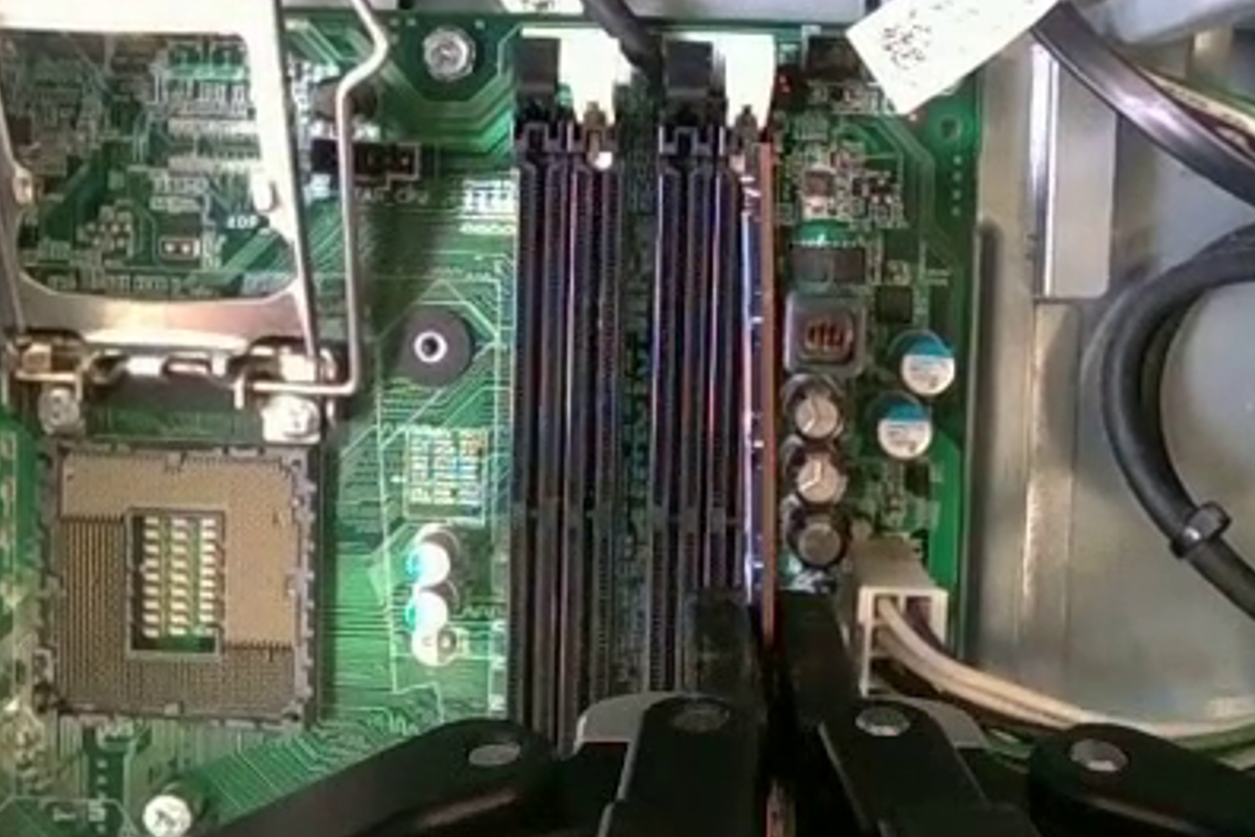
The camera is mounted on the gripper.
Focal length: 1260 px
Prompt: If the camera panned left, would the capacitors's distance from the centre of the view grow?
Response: Yes

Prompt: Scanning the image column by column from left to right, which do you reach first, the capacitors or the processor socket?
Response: The processor socket

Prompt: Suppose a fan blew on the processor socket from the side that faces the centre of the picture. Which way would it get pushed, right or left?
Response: Left

